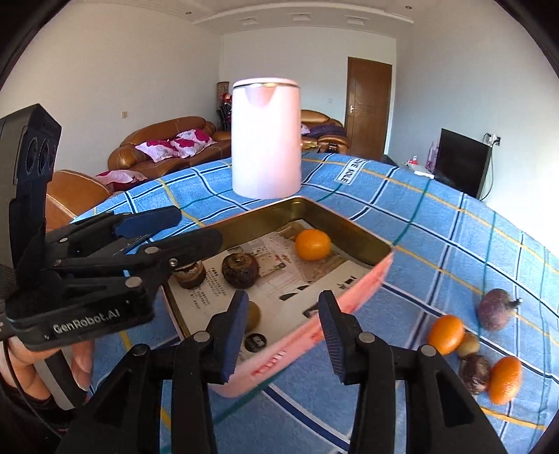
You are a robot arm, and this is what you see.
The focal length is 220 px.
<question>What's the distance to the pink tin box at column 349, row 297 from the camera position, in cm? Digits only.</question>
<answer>15.4</answer>
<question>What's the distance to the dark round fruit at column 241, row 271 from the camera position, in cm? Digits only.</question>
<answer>20.2</answer>
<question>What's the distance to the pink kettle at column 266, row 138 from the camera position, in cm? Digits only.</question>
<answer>32.5</answer>
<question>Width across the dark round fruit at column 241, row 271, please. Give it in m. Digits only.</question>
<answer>0.037</answer>
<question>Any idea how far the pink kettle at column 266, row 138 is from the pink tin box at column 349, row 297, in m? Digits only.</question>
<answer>0.282</answer>
